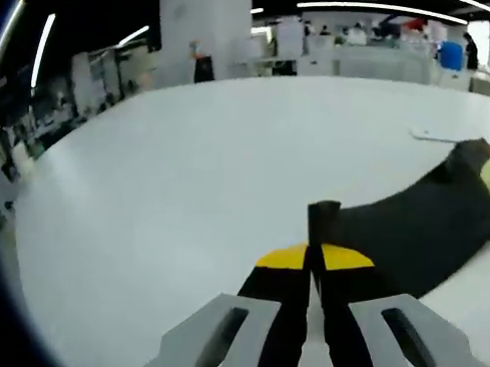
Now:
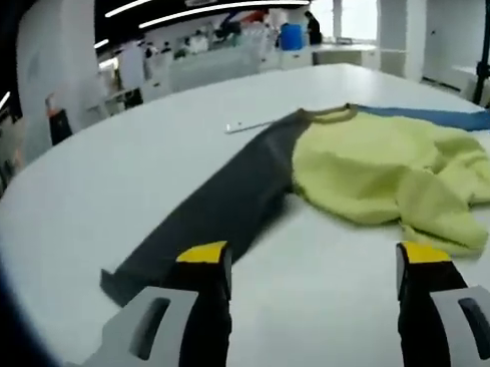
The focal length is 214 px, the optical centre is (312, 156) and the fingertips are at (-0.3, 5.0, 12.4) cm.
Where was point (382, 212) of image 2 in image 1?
out of view
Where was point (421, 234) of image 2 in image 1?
out of view
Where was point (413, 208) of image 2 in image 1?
out of view
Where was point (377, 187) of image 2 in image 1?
out of view
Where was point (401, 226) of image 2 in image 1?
out of view
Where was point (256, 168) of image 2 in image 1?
[450, 186]
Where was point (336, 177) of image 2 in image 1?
out of view
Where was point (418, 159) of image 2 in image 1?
out of view
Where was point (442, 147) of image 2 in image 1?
out of view
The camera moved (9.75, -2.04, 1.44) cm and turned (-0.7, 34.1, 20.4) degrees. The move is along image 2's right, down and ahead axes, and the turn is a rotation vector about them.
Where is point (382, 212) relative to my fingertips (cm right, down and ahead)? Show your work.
Match in image 1: out of view, so can't triangulate
Depth by eye ≈ 19.4 cm
Right of the camera ≈ 6.8 cm
Down from the camera ≈ 5.4 cm
From the fingertips = (right, down, depth) - fingertips = (6.8, 5.4, 19.4) - (-0.3, 5.0, 12.4) = (7.1, 0.4, 7.0) cm
Between the fingers? no
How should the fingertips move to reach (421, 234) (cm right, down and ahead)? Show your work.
Match in image 1: out of view, so can't triangulate
Depth by eye ≈ 17.6 cm
Right of the camera ≈ 10.5 cm
Down from the camera ≈ 7.5 cm
From the fingertips = (right, down, depth) - fingertips = (10.5, 7.5, 17.6) - (-0.3, 5.0, 12.4) = (10.8, 2.5, 5.2) cm
Between the fingers? no
